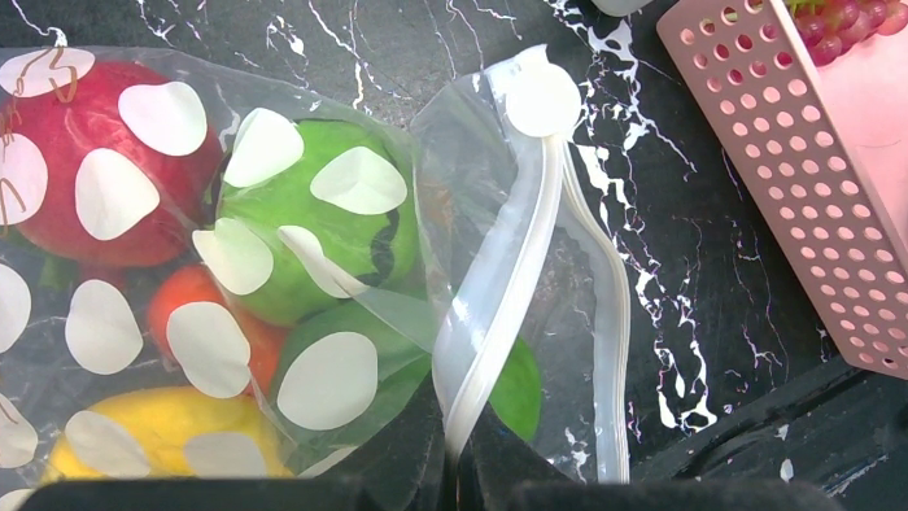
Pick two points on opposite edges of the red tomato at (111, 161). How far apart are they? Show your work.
True size ≈ 6.1 cm
Endpoints: (87, 72), (141, 267)
Apparent size = √((141 - 87)² + (267 - 72)²) = 202 px
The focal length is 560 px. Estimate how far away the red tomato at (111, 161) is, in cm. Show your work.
Distance from the camera = focal length · true size / apparent size = 560 · 6.1 / 202 = 16.9 cm
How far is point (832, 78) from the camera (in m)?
0.351
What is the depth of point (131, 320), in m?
0.183
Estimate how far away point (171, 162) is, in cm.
17.5
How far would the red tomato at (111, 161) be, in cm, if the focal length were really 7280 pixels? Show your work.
Distance from the camera = focal length · true size / apparent size = 7280 · 6.1 / 202 = 219.8 cm
